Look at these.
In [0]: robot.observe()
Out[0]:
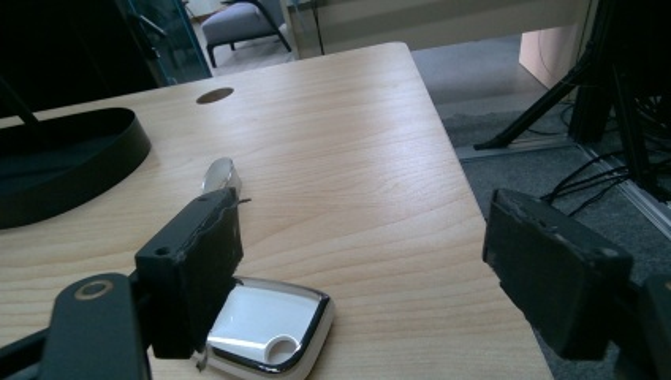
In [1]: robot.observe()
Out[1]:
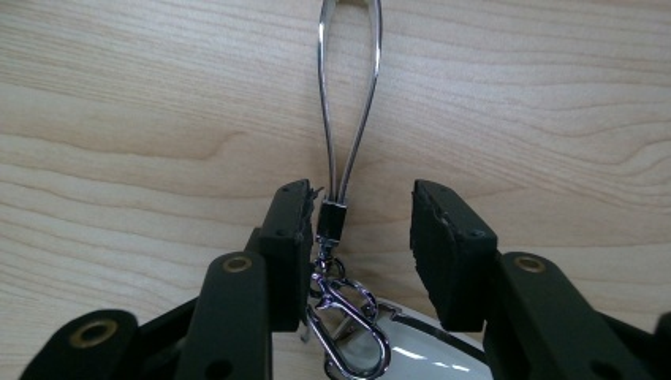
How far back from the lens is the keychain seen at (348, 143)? From where the picture was taken, the keychain seen at (348, 143) is about 0.130m away.
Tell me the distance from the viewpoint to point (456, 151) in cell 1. The camera is separated from point (456, 151) in cell 1 by 0.130m.
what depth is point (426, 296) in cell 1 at Point (426, 296) in cell 1 sits 0.138m from the camera.
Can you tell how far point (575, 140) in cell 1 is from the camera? Relative to the camera, point (575, 140) in cell 1 sits at a depth of 0.128m.
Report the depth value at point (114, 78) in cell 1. The z-distance from the camera to point (114, 78) in cell 1 is 0.129m.
